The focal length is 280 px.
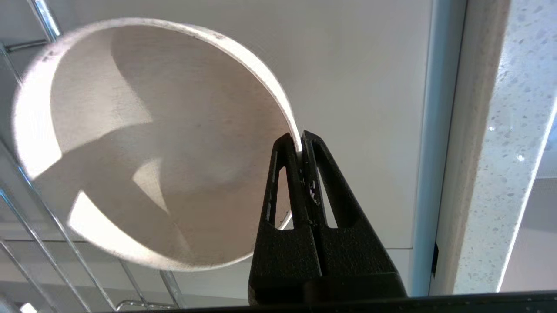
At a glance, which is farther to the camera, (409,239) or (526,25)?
(409,239)

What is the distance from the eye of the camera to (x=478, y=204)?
0.218 metres

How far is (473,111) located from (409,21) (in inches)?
2.93

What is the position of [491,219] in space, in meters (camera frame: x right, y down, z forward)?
(0.171, 0.048, 0.223)

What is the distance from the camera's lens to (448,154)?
221mm

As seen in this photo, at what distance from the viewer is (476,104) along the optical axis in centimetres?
18.6

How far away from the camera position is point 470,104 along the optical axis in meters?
0.190

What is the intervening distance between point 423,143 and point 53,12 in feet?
0.999

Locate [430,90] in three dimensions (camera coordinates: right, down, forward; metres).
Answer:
(0.109, -0.050, 0.200)

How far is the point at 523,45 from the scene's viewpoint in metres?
0.163

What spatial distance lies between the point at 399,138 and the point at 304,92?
83mm

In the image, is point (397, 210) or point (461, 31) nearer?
point (461, 31)

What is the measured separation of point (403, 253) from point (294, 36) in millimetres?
229

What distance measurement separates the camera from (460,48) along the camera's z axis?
0.608 feet

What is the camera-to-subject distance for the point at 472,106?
18.9 centimetres

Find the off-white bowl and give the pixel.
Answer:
(152,143)

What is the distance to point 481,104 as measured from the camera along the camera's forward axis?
18.4 cm
